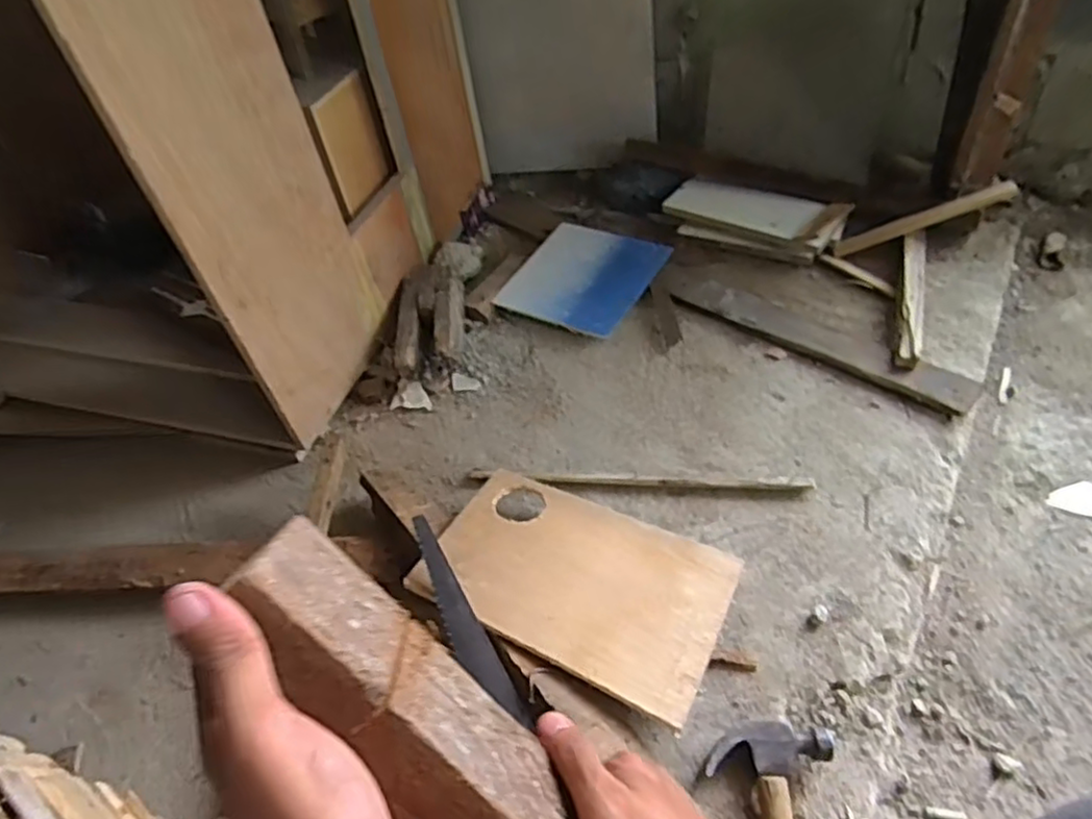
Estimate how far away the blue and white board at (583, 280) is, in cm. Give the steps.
Opposite edges: (494, 303), (671, 248)
Actual size ≈ 32.1 cm
Size in the image = sqrt((671 - 494)^2 + (303 - 248)^2) = 185 px
Focal length ≈ 710 px
Depth = focal length * actual size / size in the image = 710 * 32.1 / 185 = 123.2 cm
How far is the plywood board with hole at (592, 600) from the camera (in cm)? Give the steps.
Opposite edges: (440, 538), (716, 647)
Actual size ≈ 33.9 cm
Size in the image = sqrt((716 - 440)^2 + (647 - 538)^2) = 297 px
Depth = focal length * actual size / size in the image = 710 * 33.9 / 297 = 81.0 cm
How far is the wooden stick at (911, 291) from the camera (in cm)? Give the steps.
Opposite edges: (911, 232), (907, 370)
Actual size ≈ 20.9 cm
Size in the image = sqrt((911 - 907)^2 + (370 - 232)^2) = 138 px
Depth = focal length * actual size / size in the image = 710 * 20.9 / 138 = 107.5 cm
